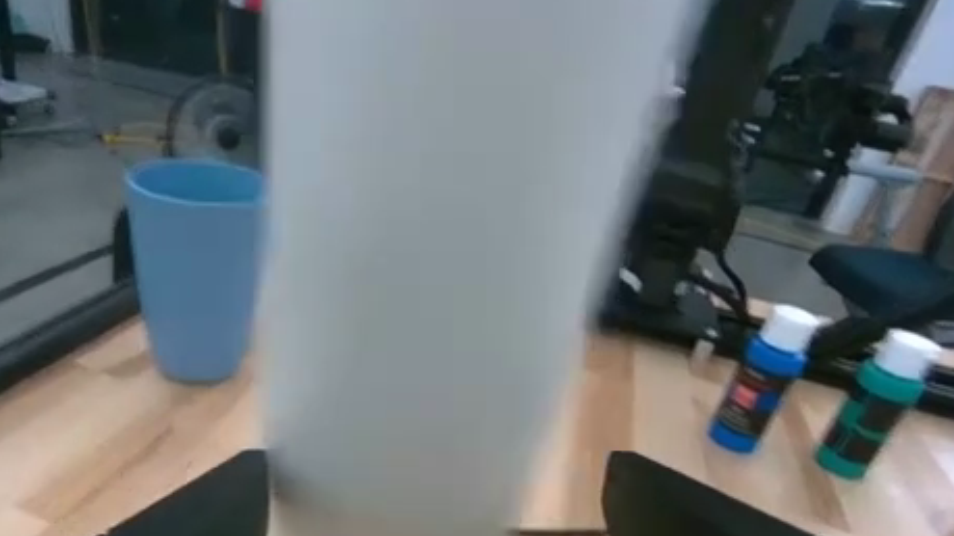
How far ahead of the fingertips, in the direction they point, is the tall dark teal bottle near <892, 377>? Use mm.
Something like 294 mm.
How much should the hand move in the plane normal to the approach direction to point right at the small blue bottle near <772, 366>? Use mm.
Aligning the claw with the small blue bottle near <772, 366> in the gripper's frame takes 231 mm to the right and 90 mm down.
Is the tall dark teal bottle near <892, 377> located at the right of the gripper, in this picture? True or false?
true
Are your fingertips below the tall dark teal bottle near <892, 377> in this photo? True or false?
True.
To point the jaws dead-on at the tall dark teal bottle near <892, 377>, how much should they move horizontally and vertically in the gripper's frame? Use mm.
It's 302 mm to the right and 93 mm down.
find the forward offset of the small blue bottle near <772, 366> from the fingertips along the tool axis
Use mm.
Around 305 mm to go.
